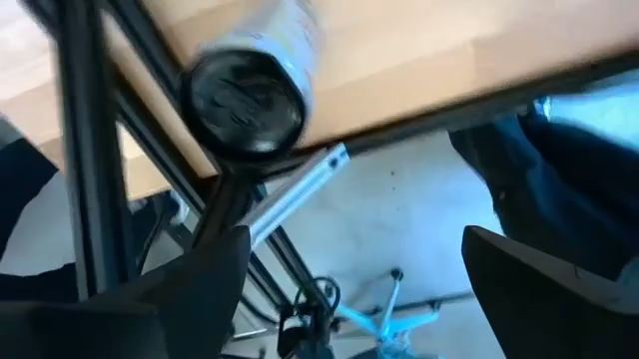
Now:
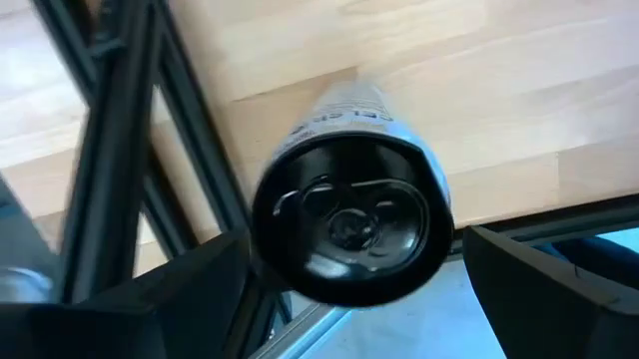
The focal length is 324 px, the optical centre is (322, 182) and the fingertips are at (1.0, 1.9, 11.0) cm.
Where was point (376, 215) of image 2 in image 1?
[259, 104]
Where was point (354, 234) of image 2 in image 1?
[249, 118]
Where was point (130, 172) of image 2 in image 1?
[101, 92]
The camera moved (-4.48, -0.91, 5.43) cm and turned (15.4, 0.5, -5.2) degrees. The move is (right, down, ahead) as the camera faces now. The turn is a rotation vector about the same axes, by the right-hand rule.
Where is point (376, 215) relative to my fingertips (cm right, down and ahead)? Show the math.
Same point in image 1: (259, 104)
Lens distortion: small
Without the rotation = (259, 104) rotated by (-15.4, -0.5, 5.2) degrees = (261, 187)
Shift in x = 261 - 376 = -115 px
Pixels from centre = 261 - 322 = -61 px
Depth = (focal length * move right - pixels from centre * move ahead) / shift = (324 * (-4.48) - (-61) * 5.43) / (-115) = (-1451.52 - (-331.23)) / (-115) = -1120.29 / (-115) = 9.7 cm
Right of the camera = (x - centre x) * depth / focal length = (376 - 322) * 9.7 / 324 = 1.6 cm
Down from the camera = (y - centre y) * depth / focal length = (215 - 182) * 9.7 / 324 = 1.0 cm
Offset = (right, down, depth) - fingertips = (1.6, 1.0, 9.7) - (1.0, 1.9, 11.0) = (0.6, -0.9, -1.3) cm
Would the fingertips close on that exact spot? maybe
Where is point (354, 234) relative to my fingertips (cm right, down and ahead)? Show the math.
Same point in image 1: (249, 118)
Lens distortion: small
Without the rotation = (249, 118) rotated by (-15.4, -0.5, 5.2) degrees = (249, 199)
Shift in x = 249 - 354 = -105 px
Pixels from centre = 249 - 322 = -73 px
Depth = (focal length * move right - pixels from centre * move ahead) / shift = (324 * (-4.48) - (-73) * 5.43) / (-105) = (-1451.52 - (-396.39)) / (-105) = -1055.13 / (-105) = 10.0 cm
Right of the camera = (x - centre x) * depth / focal length = (354 - 322) * 10.0 / 324 = 1.0 cm
Down from the camera = (y - centre y) * depth / focal length = (234 - 182) * 10.0 / 324 = 1.6 cm
Offset = (right, down, depth) - fingertips = (1.0, 1.6, 10.0) - (1.0, 1.9, 11.0) = (0.0, -0.3, -1.0) cm
Would the fingertips close on that exact spot? yes
